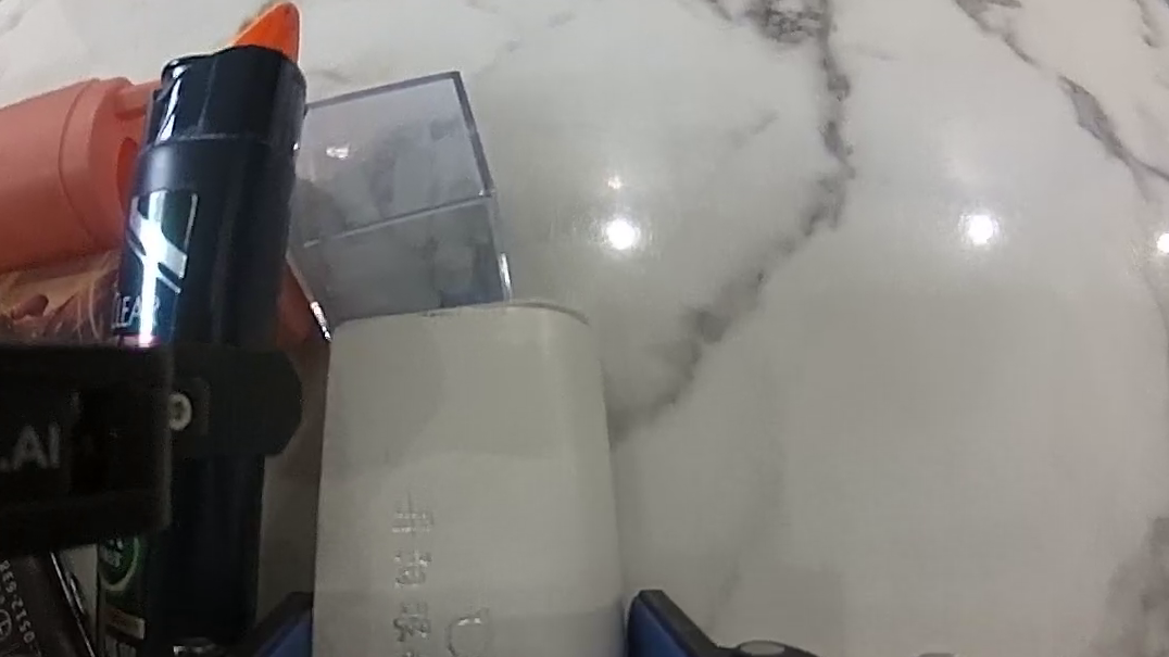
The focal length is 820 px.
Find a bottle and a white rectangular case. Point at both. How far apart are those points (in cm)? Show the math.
Bottle: pixel (204, 297), depth: about 13.6 cm
White rectangular case: pixel (470, 514), depth: about 13.5 cm
Gap across the image: about 6.0 cm
Depth gap = 13.6 - 13.5 = 0.1 cm
Distance = sqrt(gap across the image^2 + depth gap^2) = sqrt(6.0^2 + 0.1^2) = 6.0 cm
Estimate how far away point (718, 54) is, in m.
0.233
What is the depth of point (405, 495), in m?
0.138
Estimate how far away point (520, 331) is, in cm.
14.9
